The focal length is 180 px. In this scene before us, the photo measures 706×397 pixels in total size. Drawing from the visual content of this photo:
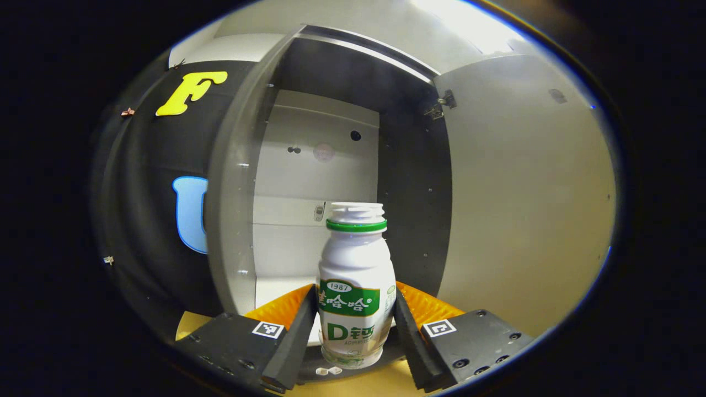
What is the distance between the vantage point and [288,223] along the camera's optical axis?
430 millimetres

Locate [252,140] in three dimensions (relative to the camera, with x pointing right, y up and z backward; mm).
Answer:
(-156, 110, -236)

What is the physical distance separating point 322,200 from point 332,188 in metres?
0.05

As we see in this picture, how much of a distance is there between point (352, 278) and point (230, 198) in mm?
145

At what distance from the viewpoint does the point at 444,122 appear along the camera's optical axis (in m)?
0.31

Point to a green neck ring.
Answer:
[357, 227]

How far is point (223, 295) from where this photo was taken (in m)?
0.11

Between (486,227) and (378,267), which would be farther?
(486,227)

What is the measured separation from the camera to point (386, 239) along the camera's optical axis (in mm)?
491

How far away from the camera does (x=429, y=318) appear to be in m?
0.07

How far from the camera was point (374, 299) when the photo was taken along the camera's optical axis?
0.09m

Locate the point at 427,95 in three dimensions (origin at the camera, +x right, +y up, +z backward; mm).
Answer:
(197, 306, -343)

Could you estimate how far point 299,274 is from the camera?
1.444 feet

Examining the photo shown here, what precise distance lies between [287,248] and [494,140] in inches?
21.01

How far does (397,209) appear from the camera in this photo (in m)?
0.46

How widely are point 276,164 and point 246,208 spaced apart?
192 millimetres

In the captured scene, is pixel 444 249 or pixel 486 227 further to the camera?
pixel 444 249

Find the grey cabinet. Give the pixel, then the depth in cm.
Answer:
[237, 181], 17.7 cm

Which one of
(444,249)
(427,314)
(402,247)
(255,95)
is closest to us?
(427,314)
